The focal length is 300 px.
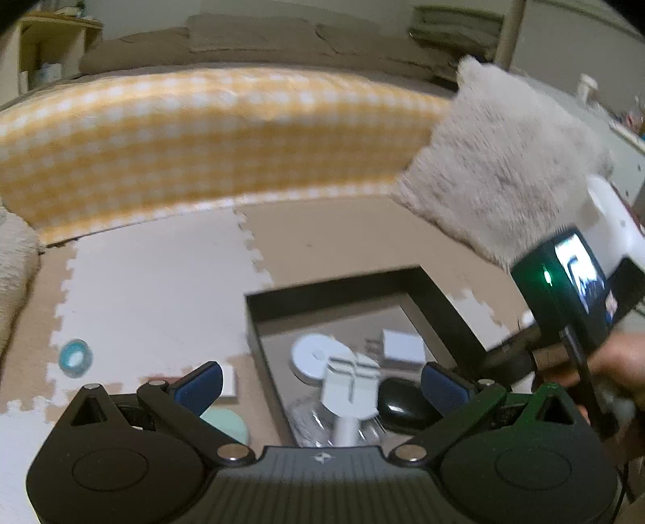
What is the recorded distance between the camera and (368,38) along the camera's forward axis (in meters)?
1.303

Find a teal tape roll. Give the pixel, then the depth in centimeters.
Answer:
(75, 357), 23.8 centimeters

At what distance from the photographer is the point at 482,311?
15.43 inches

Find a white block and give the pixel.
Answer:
(228, 383)

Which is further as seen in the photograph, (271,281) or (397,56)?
(397,56)

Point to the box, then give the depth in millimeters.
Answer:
(440,306), 303 millimeters

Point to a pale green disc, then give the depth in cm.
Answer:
[230,423], 23.1 cm

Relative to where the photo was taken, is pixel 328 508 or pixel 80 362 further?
pixel 80 362

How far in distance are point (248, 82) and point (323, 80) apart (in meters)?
0.121

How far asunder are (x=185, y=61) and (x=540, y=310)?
149.4 centimetres

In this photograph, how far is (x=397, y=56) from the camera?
132.1cm

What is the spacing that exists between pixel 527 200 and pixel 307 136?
0.375m

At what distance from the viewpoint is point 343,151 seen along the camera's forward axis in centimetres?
47.5

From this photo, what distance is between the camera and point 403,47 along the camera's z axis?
1373 millimetres

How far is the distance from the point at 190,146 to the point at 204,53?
110.5cm

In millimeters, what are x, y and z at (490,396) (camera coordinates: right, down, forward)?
(54, 33, 81)

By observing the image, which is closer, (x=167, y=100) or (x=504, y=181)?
(x=167, y=100)

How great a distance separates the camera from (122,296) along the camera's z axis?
312mm

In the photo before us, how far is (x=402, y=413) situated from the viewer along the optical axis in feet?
0.790

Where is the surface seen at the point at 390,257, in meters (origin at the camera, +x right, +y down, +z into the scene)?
(0.104, -0.054, 0.443)

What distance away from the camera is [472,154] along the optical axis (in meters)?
0.438
